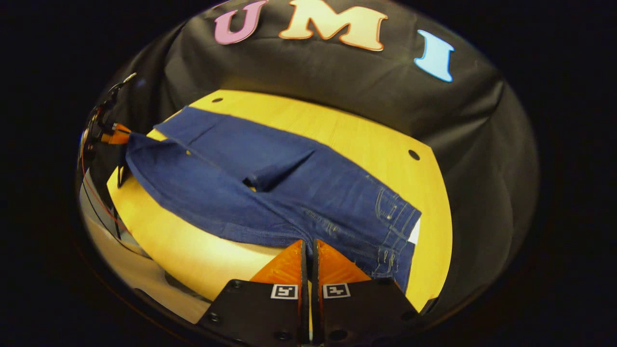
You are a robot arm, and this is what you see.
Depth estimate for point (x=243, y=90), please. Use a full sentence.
Along the camera's viewing axis, point (x=243, y=90) is 23.0 inches out.
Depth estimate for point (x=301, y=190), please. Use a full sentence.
Along the camera's viewing axis, point (x=301, y=190) is 10.7 inches out.
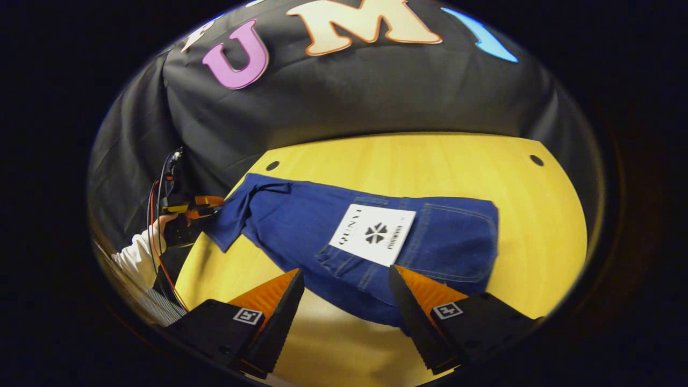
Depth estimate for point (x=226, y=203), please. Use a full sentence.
Along the camera's viewing axis, point (x=226, y=203) is 16.3 inches out.
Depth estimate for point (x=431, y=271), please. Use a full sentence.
Along the camera's viewing axis, point (x=431, y=271) is 6.5 inches out.
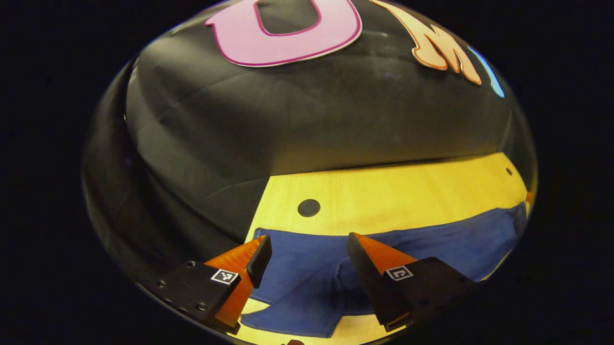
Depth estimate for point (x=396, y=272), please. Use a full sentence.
Along the camera's viewing axis, point (x=396, y=272) is 2.3 inches out.
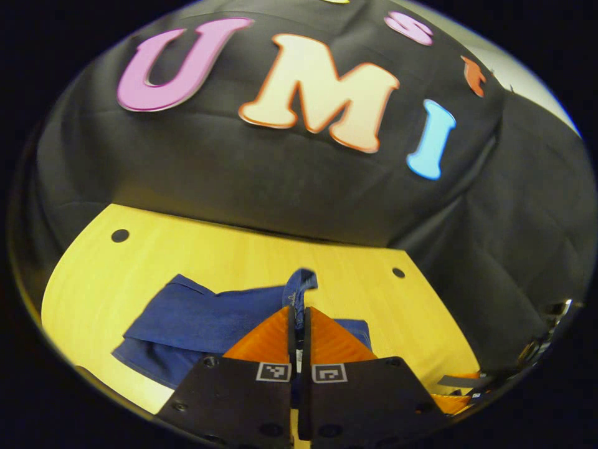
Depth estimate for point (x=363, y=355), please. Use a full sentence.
Along the camera's viewing axis, point (x=363, y=355) is 2.7 inches out.
